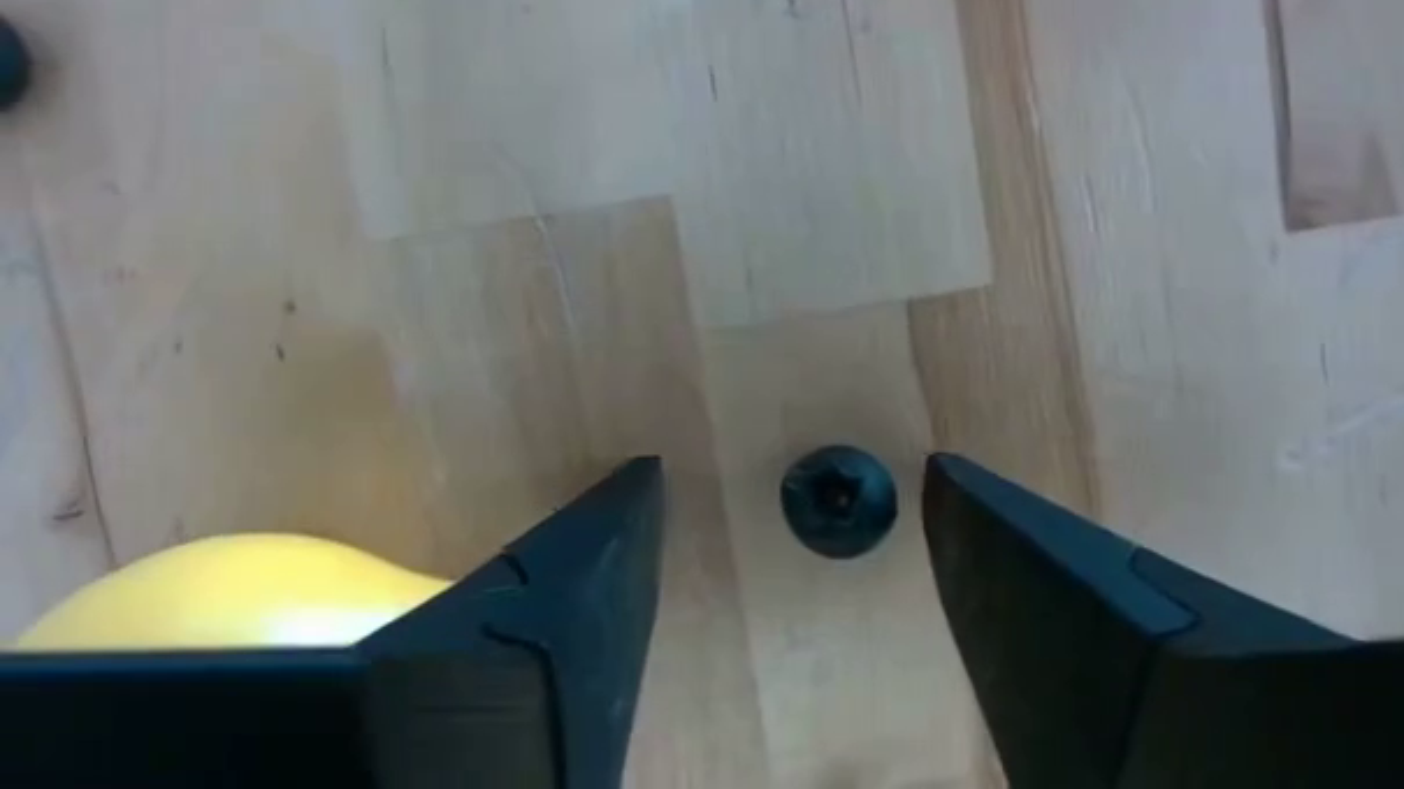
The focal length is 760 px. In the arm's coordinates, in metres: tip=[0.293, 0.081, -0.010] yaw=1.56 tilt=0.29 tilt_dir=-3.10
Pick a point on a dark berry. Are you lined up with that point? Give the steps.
Dark berry: at (838, 504)
Spot straight below the gripper: (810, 497)
Error right in the picture ~ 0.004 m
Error up in the picture ~ 0.000 m
Picture right, in the arm's axes = (cos(yaw), sin(yaw)) = (cos(1.56), sin(1.56)) = (0.011, 1.000)
Picture up, in the arm's axes = (-sin(yaw), cos(yaw)) = (-1.000, 0.011)
Move = error right * picture right + error up * picture up = 0.004 * (0.011, 1.000) + 0.000 * (-1.000, 0.011) = (0.000, 0.004) m
Goal = tip + move = (0.293, 0.081) + (0.000, 0.004) = (0.293, 0.085) m
Length of the move = sqrt(0.000**2 + 0.004**2) = 0.004 m
Lined up (within 0.02 m)? 0.004 < 0.02, so yes
